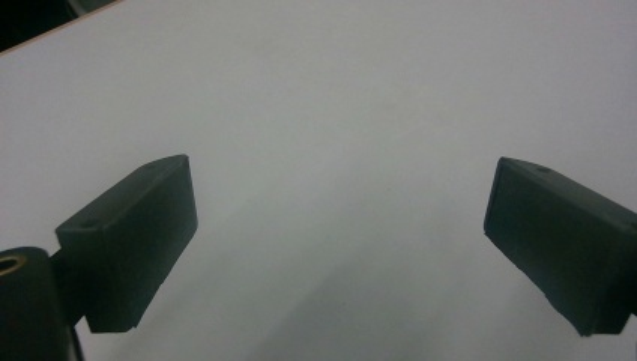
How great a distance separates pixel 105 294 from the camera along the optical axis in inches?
2.49

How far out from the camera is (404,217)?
0.477 feet

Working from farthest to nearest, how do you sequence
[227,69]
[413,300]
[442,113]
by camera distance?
[227,69] → [442,113] → [413,300]

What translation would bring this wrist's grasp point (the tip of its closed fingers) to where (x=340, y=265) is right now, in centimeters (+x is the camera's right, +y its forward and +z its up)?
(0.4, 2.8, -4.0)

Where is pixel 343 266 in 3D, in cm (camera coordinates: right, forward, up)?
(1.0, 13.4, -3.5)

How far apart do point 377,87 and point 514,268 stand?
0.13 m

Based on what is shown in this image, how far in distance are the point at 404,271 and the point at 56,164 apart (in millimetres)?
211

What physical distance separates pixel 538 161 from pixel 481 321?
85 millimetres

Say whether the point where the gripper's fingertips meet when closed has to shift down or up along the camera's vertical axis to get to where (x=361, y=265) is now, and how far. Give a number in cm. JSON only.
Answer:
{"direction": "down", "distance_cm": 3.9}

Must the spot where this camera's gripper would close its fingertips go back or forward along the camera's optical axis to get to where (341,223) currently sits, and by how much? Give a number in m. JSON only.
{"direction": "forward", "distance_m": 0.039}

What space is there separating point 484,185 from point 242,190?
116 millimetres

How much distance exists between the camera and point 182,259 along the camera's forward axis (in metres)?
0.15

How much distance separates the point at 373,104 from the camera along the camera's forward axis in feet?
0.64

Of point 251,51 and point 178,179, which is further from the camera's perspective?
point 251,51

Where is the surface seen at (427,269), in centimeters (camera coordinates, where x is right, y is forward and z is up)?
(4.3, 12.9, -3.5)

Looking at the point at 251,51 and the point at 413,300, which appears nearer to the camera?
the point at 413,300

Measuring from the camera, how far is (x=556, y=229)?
72 millimetres

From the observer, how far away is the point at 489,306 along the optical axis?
0.12m

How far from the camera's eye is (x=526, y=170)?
0.08m

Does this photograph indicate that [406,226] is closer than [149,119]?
Yes

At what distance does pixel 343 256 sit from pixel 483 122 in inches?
4.21

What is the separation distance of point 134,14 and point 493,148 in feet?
1.13

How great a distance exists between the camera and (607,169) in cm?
14.7

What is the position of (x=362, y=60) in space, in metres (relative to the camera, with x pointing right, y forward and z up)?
(0.030, 0.224, 0.082)

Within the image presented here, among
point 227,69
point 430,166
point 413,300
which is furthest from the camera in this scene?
point 227,69

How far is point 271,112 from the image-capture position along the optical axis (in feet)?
0.67

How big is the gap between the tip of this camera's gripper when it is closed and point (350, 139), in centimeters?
7.5
